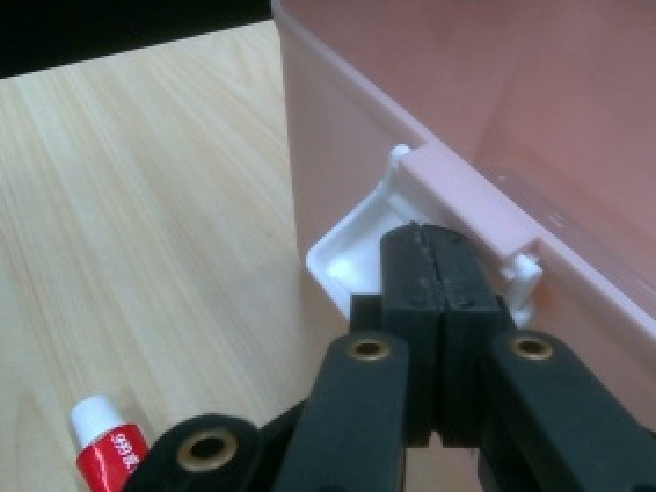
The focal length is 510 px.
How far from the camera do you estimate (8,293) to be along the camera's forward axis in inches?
9.36

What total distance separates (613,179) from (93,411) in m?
0.248

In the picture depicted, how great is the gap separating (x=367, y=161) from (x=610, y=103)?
0.165 meters

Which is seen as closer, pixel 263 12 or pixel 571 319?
pixel 571 319

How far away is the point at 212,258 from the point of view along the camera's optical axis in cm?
25.3

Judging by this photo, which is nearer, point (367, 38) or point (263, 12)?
point (367, 38)

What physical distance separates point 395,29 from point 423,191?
0.397 feet

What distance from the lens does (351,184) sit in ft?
0.497

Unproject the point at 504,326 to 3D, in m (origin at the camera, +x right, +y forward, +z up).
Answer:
(0.027, 0.074, -0.012)

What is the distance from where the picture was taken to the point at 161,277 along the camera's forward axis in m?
0.245

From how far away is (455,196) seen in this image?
0.313 feet

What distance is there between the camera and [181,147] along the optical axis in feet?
1.009

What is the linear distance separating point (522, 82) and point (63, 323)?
0.249 meters

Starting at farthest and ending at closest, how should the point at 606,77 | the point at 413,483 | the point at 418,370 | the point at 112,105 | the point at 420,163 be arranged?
the point at 112,105 > the point at 606,77 > the point at 413,483 > the point at 420,163 > the point at 418,370

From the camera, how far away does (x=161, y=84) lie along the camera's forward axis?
348mm

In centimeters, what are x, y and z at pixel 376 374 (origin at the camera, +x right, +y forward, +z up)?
(0.6, 6.4, -1.6)

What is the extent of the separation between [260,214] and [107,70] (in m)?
0.177

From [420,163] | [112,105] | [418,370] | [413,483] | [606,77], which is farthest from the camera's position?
[112,105]

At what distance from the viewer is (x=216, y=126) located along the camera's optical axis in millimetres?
322

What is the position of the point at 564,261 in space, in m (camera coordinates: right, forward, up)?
(0.043, 0.088, -0.003)

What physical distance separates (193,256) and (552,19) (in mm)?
207

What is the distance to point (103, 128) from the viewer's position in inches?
12.44

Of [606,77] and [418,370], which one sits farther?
[606,77]
